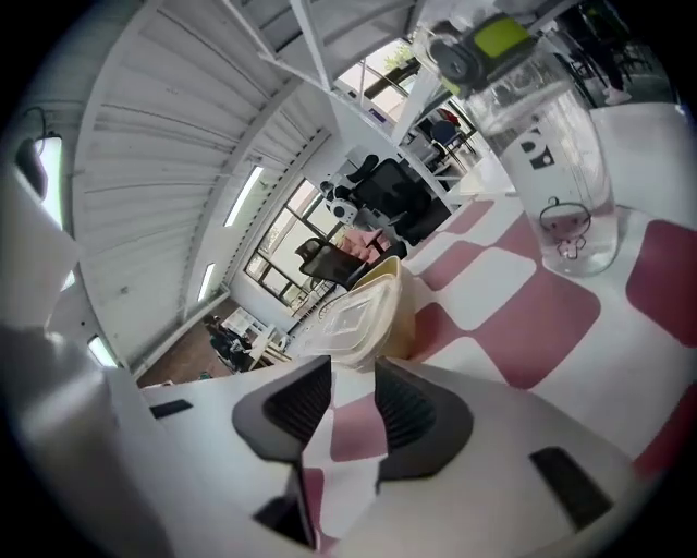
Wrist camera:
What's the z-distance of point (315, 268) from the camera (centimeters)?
approximately 143.9 centimeters

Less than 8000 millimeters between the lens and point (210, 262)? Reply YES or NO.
YES

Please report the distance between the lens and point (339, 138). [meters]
approximately 3.032 meters

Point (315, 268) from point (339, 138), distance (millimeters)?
approximately 3410 millimeters

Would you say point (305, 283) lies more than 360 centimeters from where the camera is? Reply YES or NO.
YES

